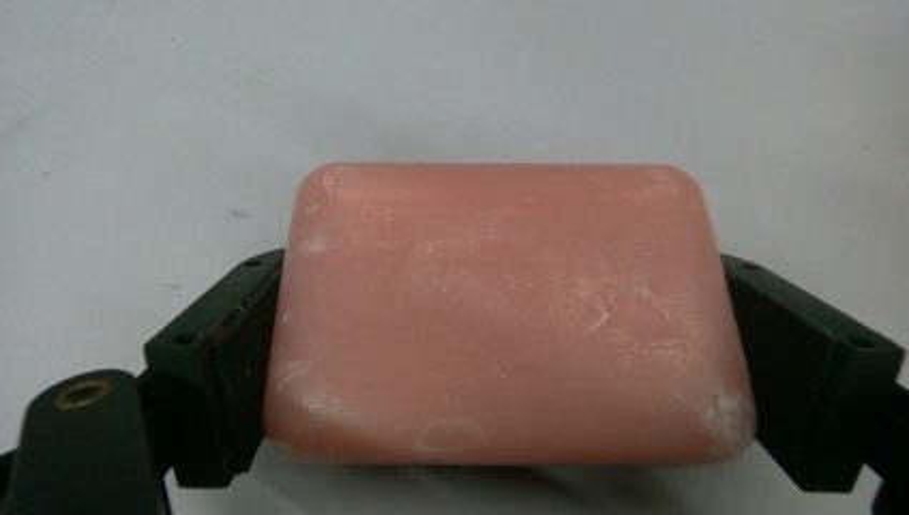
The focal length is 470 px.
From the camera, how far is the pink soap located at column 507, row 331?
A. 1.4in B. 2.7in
B
